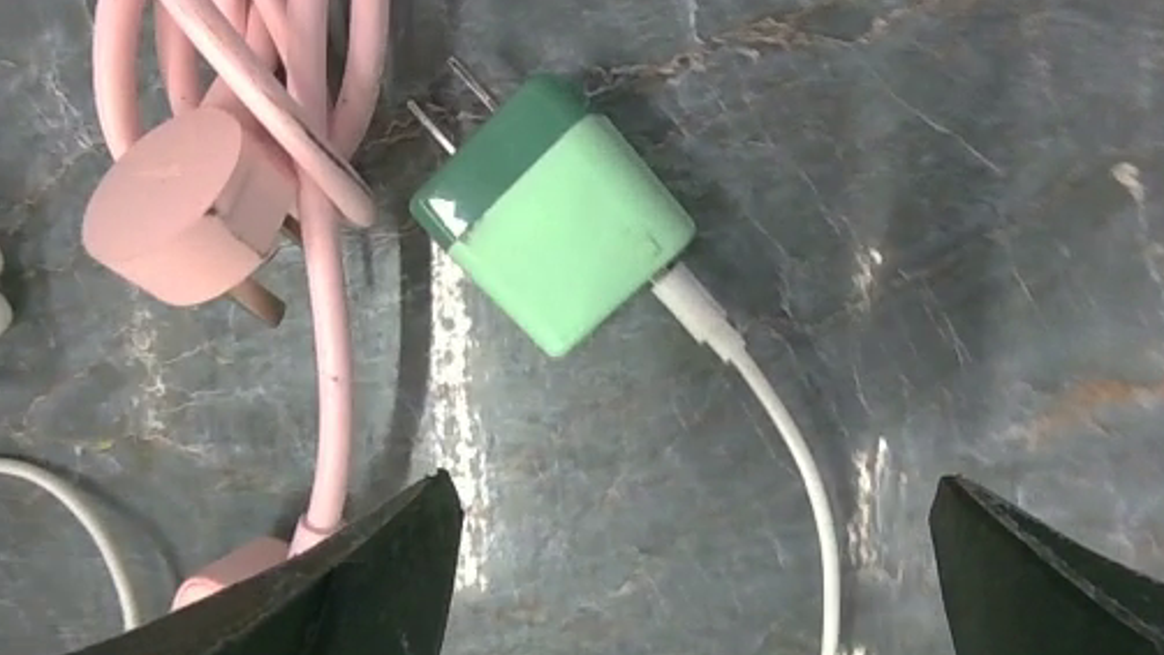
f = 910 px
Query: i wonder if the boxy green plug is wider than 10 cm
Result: No
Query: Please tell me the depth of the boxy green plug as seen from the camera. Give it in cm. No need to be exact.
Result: 18 cm
